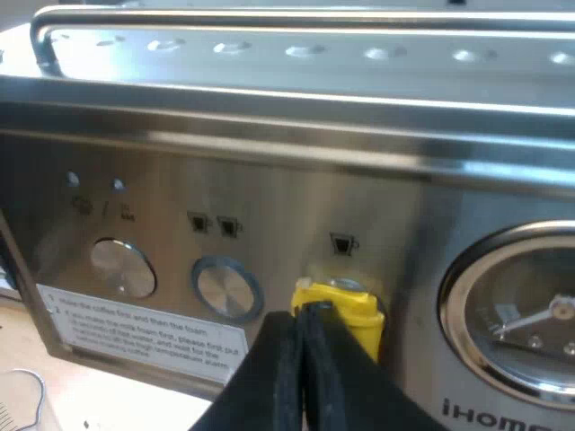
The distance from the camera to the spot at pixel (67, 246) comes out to 14.4 centimetres.
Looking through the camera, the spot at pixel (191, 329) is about 14.8 centimetres away.
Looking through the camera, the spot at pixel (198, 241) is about 12.7 centimetres away.
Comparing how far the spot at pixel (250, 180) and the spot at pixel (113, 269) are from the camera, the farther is the spot at pixel (113, 269).
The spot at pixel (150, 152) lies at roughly 11.6 centimetres from the camera.
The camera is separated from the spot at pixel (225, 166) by 11.1 centimetres.
